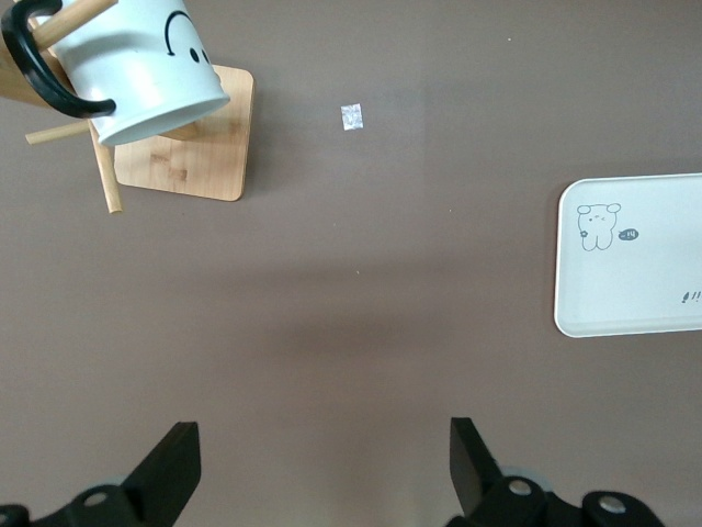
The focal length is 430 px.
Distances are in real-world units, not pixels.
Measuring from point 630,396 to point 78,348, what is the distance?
80.1cm

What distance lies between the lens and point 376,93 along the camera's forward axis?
20.92 inches

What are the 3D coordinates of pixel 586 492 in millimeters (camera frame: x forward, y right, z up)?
(659, 363, -351)

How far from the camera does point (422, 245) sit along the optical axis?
1.878ft

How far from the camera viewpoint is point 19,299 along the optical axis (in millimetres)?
570

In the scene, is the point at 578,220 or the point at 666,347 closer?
the point at 578,220

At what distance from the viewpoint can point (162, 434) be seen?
61.7cm

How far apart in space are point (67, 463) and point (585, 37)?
0.92 metres

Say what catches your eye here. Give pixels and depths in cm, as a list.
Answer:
- small scrap (351,115): 53.6 cm

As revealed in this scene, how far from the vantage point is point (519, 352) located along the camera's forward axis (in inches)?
23.94

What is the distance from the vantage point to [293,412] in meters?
0.62

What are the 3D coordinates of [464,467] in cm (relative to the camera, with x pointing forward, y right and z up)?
(12.9, 3.4, -6.1)

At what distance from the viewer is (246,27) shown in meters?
0.51

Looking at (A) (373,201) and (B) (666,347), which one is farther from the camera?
(B) (666,347)

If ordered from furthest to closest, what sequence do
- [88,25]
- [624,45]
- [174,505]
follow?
1. [624,45]
2. [88,25]
3. [174,505]

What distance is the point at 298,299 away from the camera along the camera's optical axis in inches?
22.92

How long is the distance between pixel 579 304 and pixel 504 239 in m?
0.15

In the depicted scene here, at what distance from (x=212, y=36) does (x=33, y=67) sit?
33.5 centimetres
